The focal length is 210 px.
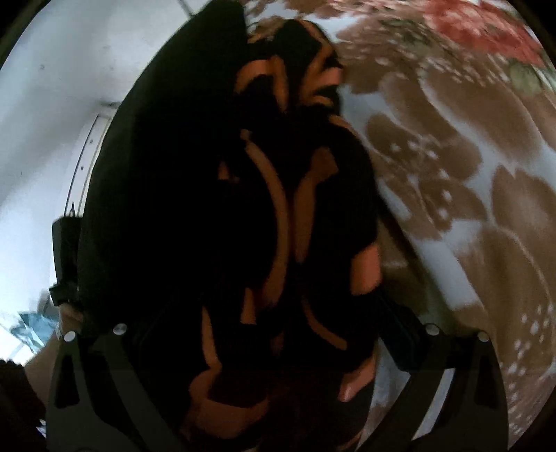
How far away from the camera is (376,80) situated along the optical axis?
0.374 ft

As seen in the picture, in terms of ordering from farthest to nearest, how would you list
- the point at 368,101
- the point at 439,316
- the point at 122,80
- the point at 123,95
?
the point at 123,95, the point at 122,80, the point at 368,101, the point at 439,316

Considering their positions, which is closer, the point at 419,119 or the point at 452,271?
the point at 452,271

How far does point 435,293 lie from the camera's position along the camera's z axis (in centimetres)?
7.5

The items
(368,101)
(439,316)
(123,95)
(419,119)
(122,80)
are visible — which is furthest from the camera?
(123,95)

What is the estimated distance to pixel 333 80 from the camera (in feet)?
0.328

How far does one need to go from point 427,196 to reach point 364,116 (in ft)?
0.214

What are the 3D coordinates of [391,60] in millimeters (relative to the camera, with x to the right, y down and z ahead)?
(87, -126, 108)

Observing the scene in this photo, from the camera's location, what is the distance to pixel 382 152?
10.6 cm

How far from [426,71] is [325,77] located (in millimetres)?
79

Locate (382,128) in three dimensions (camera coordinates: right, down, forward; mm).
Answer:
(63, -59, 108)

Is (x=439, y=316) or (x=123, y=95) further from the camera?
(x=123, y=95)

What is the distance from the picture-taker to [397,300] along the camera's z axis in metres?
0.086

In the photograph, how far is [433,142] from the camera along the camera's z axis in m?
0.088

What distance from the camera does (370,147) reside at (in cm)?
11.1

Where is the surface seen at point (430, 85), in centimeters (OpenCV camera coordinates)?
(10.1, -9.3, 8.9)

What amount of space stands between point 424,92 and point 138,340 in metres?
0.200

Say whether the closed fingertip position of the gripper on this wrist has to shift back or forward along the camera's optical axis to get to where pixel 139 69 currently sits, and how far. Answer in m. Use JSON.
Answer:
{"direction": "forward", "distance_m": 0.413}

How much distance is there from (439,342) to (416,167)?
3.37 inches

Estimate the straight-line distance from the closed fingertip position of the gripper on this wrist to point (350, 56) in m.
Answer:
0.191

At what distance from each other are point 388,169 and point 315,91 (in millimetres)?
59

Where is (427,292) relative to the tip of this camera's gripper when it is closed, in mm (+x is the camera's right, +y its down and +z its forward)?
(69, -6, -51)

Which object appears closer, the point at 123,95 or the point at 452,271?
the point at 452,271

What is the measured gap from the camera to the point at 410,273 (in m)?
0.085

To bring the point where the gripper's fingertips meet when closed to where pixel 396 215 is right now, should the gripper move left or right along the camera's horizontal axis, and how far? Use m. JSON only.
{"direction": "right", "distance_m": 0.058}

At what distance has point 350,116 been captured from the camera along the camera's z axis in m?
0.122

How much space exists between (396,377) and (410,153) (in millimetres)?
118
